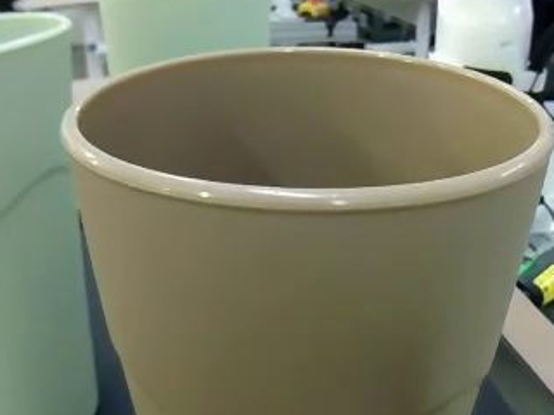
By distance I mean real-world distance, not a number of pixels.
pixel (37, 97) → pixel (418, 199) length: 6 inches
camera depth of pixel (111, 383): 11 inches
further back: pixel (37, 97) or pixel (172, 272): pixel (37, 97)
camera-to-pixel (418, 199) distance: 3 inches
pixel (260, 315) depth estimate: 3 inches
